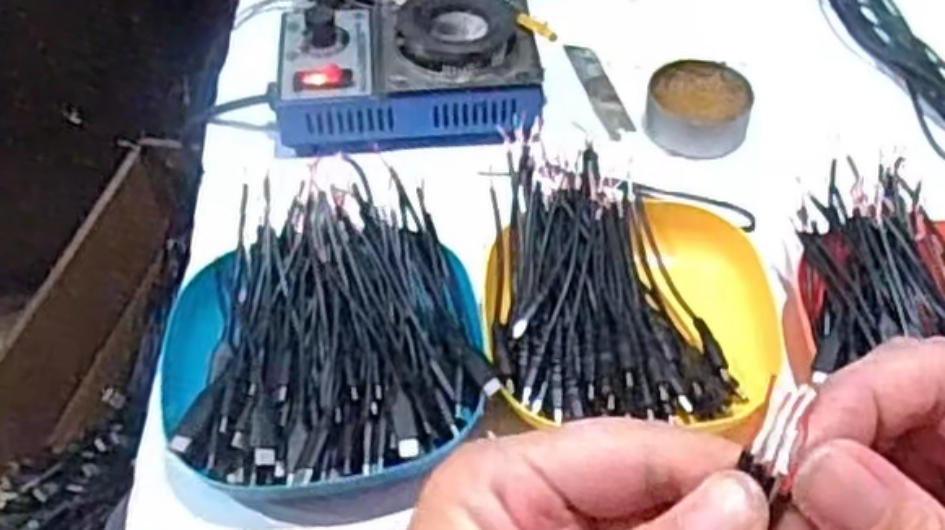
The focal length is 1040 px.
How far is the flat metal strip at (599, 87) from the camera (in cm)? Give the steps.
Endpoints: (569, 45), (620, 139)
True span ≈ 6.7 cm
Apparent span = √((620 − 569)² + (139 − 45)²) = 107 px
Depth = focal length × true span ÷ apparent span = 1040 × 6.7 ÷ 107 = 65.1 cm
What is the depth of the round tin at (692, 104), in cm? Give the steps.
Endpoints: (645, 109), (752, 109)
True span ≈ 6.5 cm
Apparent span = 752 − 645 = 107 px
Depth = focal length × true span ÷ apparent span = 1040 × 6.5 ÷ 107 = 63.2 cm
